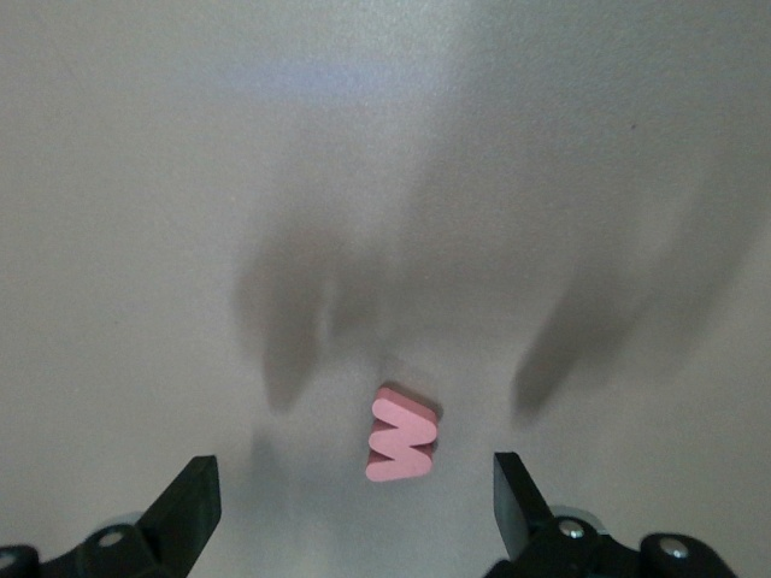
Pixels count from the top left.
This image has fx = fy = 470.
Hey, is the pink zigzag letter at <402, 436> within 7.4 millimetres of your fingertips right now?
No
